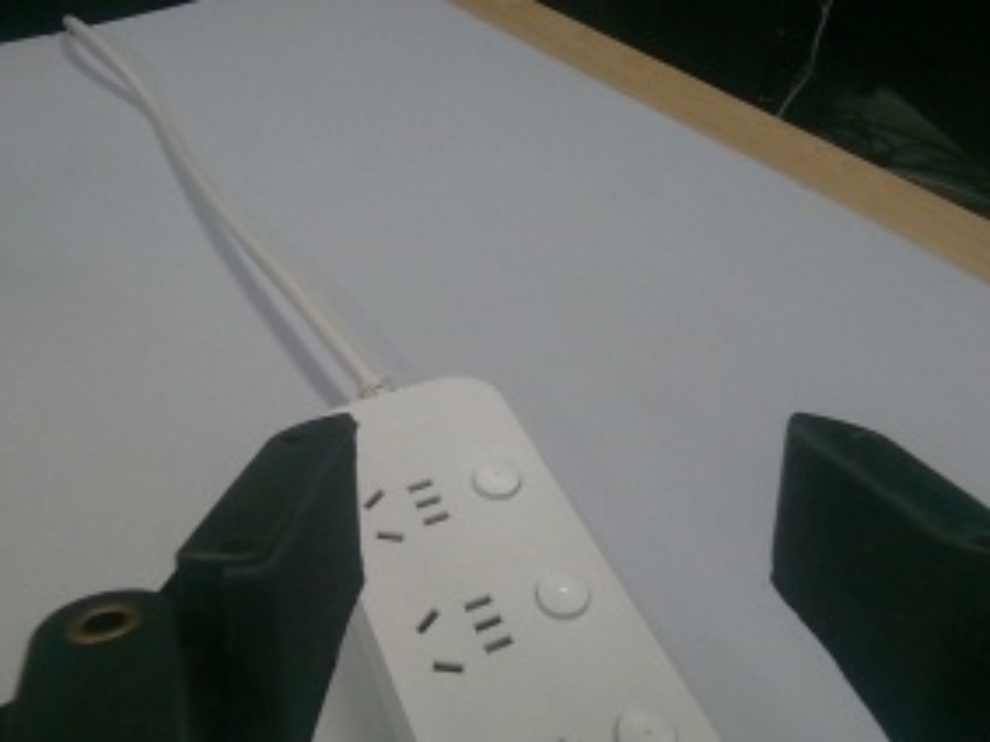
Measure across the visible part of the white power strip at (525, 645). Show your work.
Actual size: about 7.0 cm
Edge pixels: (396, 728), (620, 585)
Size in the image = sqrt((620 - 396)^2 + (728 - 585)^2) = 266 px
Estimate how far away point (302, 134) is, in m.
0.42
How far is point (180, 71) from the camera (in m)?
0.46
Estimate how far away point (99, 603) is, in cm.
6.7
